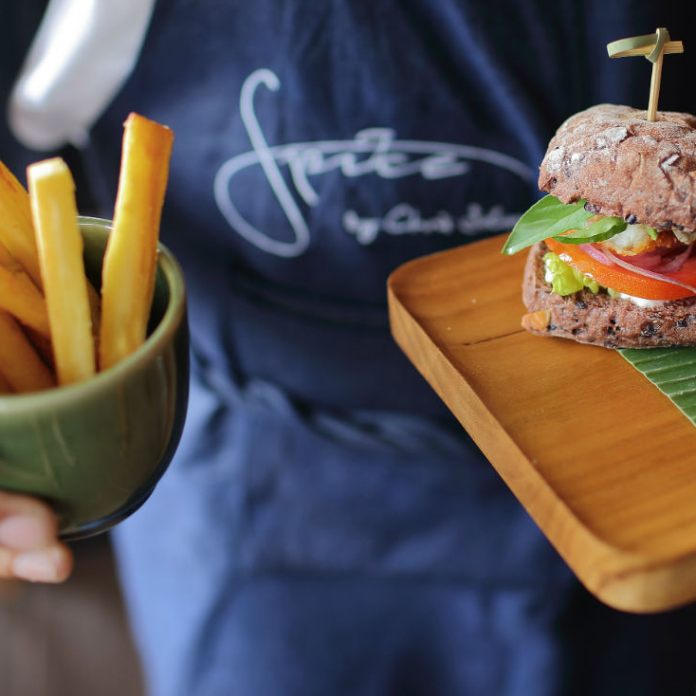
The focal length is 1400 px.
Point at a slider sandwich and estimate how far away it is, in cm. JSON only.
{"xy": [632, 231], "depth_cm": 46.9}
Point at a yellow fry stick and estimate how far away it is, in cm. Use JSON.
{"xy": [133, 238], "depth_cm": 38.2}
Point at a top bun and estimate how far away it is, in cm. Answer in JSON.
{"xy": [646, 168], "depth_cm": 44.9}
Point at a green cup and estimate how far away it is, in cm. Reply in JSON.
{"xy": [81, 418], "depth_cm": 38.0}
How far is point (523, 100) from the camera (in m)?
0.552
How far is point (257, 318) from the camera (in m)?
0.582
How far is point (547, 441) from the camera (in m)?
0.434
